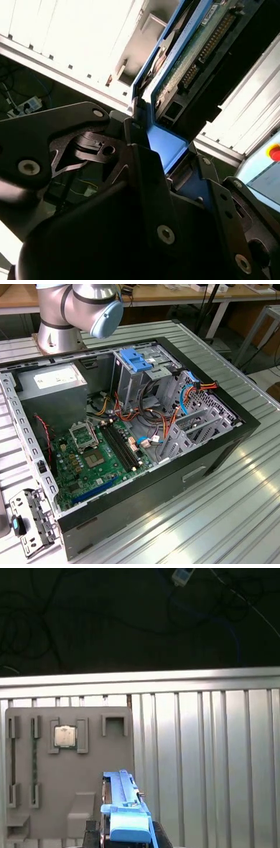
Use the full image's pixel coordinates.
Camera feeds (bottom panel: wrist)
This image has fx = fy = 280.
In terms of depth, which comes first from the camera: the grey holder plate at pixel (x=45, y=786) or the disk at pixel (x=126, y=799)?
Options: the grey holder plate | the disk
the disk

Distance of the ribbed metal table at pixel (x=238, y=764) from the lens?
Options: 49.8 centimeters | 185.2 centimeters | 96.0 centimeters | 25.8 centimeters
49.8 centimeters

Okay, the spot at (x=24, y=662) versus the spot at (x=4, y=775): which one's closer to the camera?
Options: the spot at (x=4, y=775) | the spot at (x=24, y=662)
the spot at (x=4, y=775)

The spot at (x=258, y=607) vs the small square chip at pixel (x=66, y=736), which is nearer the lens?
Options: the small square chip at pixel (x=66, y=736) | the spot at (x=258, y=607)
the small square chip at pixel (x=66, y=736)

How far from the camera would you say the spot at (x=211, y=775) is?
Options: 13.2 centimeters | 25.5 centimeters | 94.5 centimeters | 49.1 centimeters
49.1 centimeters

